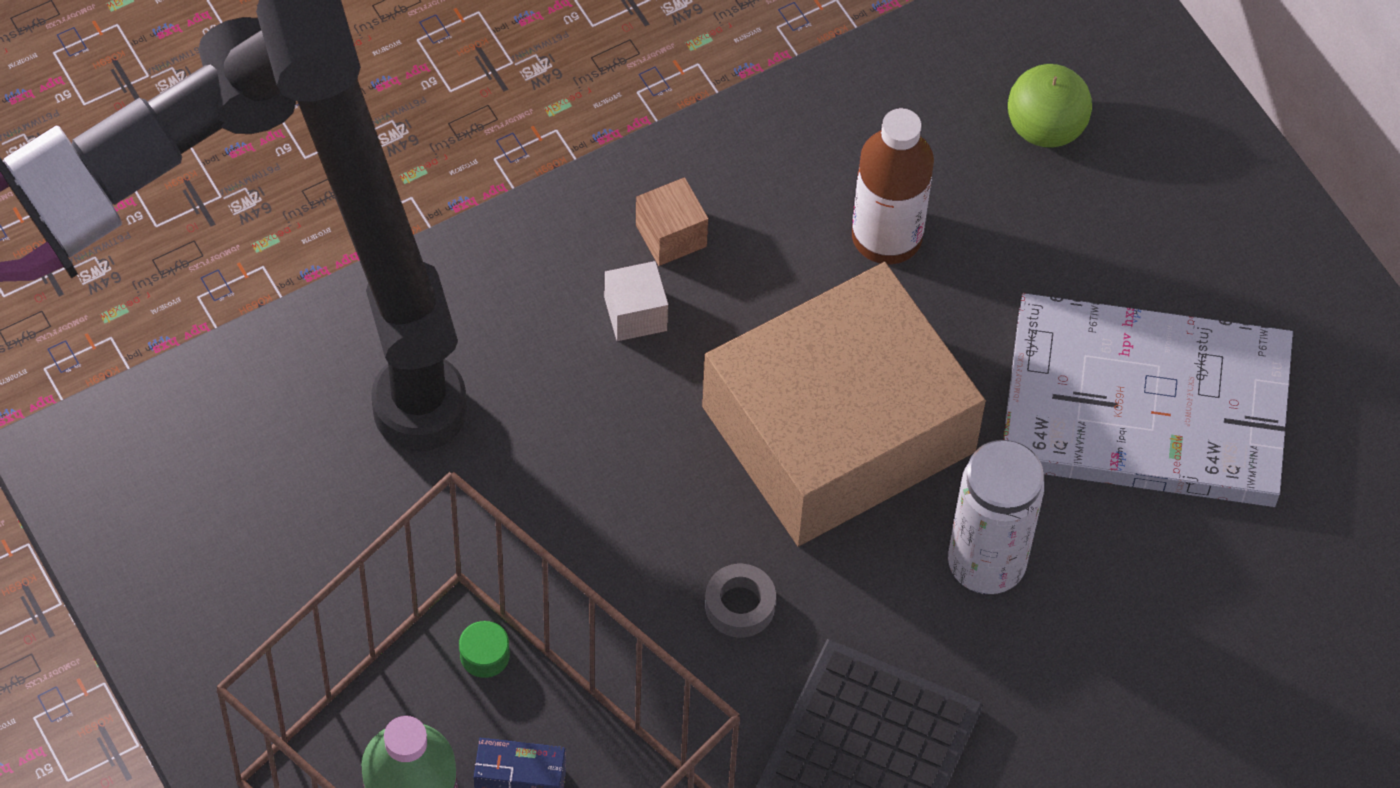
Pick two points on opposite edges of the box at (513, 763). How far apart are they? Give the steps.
Real size ≈ 6.6 cm
Opposite edges: (476, 763), (565, 763)
Apparent size = 565 - 476 = 89 px
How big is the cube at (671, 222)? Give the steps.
Real size ≈ 5.8 cm
Opposite edges: (658, 188), (685, 254)
Apparent size = √((685 - 658)² + (254 - 188)²) = 71 px
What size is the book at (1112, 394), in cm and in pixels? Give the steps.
Real size ≈ 22.0 cm
Opposite edges: (1011, 380), (1285, 419)
Apparent size = √((1285 - 1011)² + (419 - 380)²) = 277 px
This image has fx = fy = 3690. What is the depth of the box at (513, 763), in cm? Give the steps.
Depth = focal length × real size / apparent size = 3690 × 6.6 / 89 = 273.6 cm
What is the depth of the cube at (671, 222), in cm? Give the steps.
Depth = focal length × real size / apparent size = 3690 × 5.8 / 71 = 301.4 cm
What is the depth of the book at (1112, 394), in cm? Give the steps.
Depth = focal length × real size / apparent size = 3690 × 22.0 / 277 = 293.1 cm
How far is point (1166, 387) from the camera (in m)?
2.949
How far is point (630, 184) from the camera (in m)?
3.054
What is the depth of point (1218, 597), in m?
2.884
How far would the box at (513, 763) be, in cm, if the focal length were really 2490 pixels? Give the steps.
Depth = focal length × real size / apparent size = 2490 × 6.6 / 89 = 184.7 cm
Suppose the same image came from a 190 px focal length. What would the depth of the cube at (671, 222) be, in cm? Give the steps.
Depth = focal length × real size / apparent size = 190 × 5.8 / 71 = 15.5 cm
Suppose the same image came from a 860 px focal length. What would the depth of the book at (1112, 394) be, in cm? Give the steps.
Depth = focal length × real size / apparent size = 860 × 22.0 / 277 = 68.3 cm
